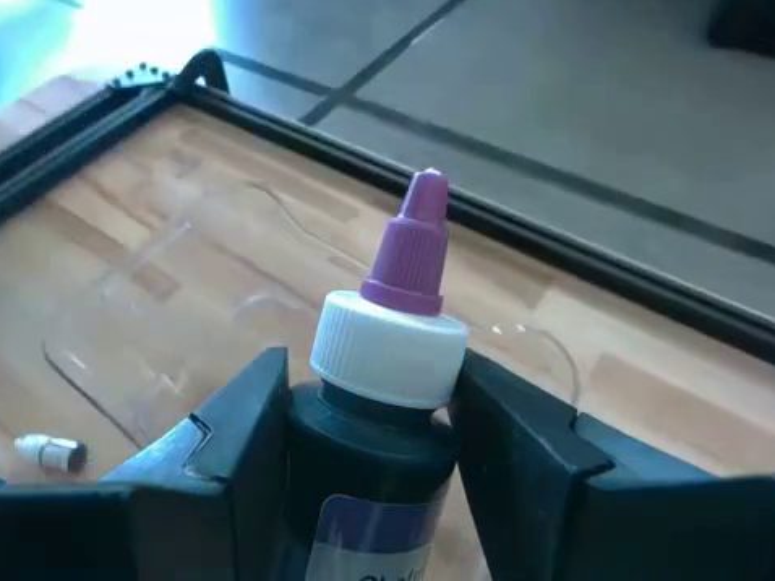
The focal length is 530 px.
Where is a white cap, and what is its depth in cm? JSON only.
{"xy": [386, 356], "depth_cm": 8.8}
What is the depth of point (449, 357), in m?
0.091
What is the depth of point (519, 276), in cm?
42.6
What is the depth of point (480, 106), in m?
2.116
